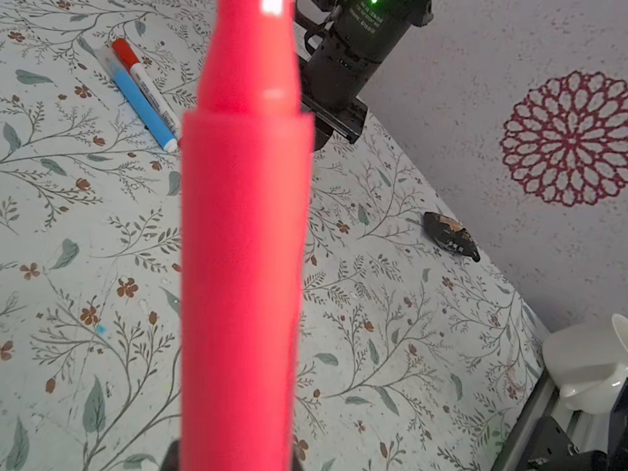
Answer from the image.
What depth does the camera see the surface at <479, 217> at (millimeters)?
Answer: Around 757 millimetres.
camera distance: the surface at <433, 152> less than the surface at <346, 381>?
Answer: No.
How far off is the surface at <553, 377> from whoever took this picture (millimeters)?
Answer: Around 605 millimetres.
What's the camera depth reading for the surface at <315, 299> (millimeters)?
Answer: Around 432 millimetres.
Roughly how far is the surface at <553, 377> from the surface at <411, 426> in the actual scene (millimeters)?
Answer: Around 271 millimetres.
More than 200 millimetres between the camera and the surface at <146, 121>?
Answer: Yes.
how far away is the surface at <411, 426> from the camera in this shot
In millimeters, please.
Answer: Around 422 millimetres.
